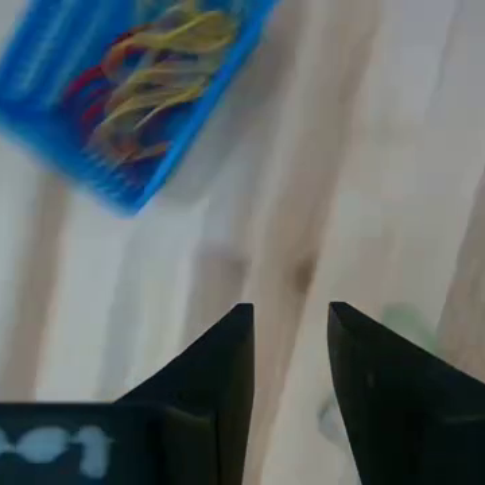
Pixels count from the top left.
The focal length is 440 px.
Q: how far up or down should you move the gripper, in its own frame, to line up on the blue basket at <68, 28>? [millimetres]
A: up 90
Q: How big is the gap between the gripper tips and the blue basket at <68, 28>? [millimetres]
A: 244
